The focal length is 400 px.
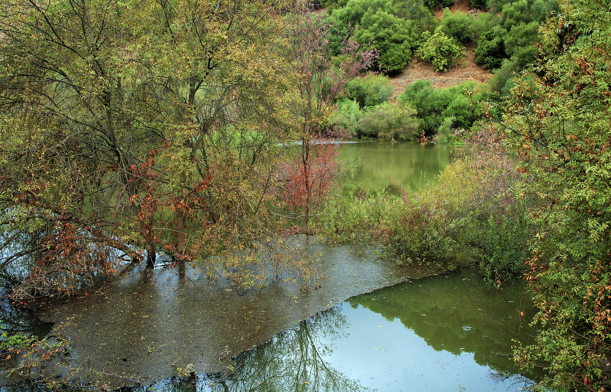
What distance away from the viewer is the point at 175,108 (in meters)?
6.75

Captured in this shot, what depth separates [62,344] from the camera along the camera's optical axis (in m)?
4.56

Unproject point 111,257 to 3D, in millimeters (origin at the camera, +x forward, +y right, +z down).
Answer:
(6488, -3167, 1012)

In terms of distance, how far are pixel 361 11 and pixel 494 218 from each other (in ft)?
170

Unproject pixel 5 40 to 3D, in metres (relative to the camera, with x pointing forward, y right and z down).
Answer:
(5.38, -4.06, -2.10)

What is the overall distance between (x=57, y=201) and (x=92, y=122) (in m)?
1.47

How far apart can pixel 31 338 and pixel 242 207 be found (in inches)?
130

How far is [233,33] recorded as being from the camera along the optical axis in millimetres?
6617

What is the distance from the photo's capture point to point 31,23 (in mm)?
5297

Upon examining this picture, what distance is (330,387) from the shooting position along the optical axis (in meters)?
4.61

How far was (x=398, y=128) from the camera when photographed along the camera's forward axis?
34094mm

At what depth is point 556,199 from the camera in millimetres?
3783

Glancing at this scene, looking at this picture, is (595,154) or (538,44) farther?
(538,44)

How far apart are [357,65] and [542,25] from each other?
5.79m

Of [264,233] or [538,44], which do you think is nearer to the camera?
[538,44]

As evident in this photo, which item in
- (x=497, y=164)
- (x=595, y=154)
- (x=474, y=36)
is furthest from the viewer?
(x=474, y=36)

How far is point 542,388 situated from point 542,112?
270 cm

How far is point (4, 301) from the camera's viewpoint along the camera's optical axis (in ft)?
19.8

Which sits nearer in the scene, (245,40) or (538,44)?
(538,44)

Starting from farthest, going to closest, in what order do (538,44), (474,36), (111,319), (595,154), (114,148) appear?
(474,36)
(114,148)
(111,319)
(538,44)
(595,154)

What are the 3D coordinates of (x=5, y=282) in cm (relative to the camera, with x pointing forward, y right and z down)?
(641, -484, 140)

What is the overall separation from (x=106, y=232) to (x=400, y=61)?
47.2 meters

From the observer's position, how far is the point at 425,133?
3638 centimetres
